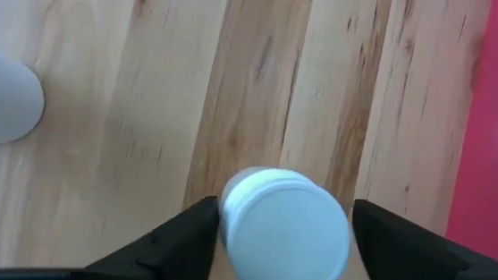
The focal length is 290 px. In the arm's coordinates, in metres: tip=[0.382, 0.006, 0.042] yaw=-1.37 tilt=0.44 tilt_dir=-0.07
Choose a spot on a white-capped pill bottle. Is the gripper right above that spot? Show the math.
White-capped pill bottle: pixel (283, 234)
Going straight down, the gripper lands at: (291, 213)
Error right in the picture ≈ -0.008 m
Error up in the picture ≈ -0.004 m
Picture right, in the arm's axes = (cos(yaw), sin(yaw)) = (cos(-1.37), sin(-1.37)) = (0.199, -0.980)
Picture up, in the arm's axes = (-sin(yaw), cos(yaw)) = (0.980, 0.199)
Move = error right * picture right + error up * picture up = -0.008 * (0.199, -0.980) + (-0.004) * (0.980, 0.199) = (-0.006, 0.007) m
Target = tip + move = (0.382, 0.006) + (-0.006, 0.007) = (0.376, 0.013) m
Length of the move = sqrt((-0.006)^2 + 0.007^2) = 0.009 m
Lined up (within 0.02 m)? 0.009 < 0.02, so yes
